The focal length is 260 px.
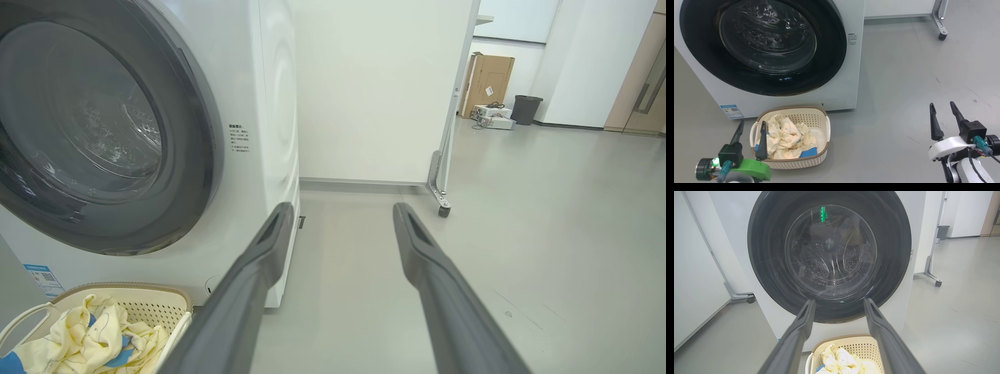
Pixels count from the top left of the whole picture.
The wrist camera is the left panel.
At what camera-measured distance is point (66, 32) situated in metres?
0.336

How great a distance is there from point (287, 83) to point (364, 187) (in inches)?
29.07

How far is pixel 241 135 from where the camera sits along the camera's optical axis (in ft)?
1.310

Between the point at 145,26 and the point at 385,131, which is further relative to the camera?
the point at 385,131

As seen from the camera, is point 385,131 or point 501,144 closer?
point 385,131

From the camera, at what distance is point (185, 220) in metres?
0.424

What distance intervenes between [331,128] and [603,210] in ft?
4.292

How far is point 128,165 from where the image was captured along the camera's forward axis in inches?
18.53

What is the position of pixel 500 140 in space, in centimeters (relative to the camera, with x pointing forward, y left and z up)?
(206.4, -140.4, 54.3)

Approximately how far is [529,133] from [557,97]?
1.625ft

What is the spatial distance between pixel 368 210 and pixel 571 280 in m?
0.692

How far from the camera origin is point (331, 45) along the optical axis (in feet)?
2.819

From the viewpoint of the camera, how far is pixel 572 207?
1124 mm

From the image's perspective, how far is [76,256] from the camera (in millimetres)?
520

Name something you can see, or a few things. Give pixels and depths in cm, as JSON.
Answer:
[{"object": "cardboard box", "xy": [487, 84], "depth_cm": 263.8}, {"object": "dark bin", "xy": [525, 109], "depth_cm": 249.8}, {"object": "machine", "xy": [271, 103], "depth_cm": 45.0}, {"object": "basket", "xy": [177, 299], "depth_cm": 50.7}, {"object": "white wheeled partition", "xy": [374, 88], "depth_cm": 92.8}]

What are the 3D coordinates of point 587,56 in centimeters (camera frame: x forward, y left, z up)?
(215.5, -234.1, 135.5)

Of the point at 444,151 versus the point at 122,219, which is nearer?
the point at 122,219

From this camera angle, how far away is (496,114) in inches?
98.89
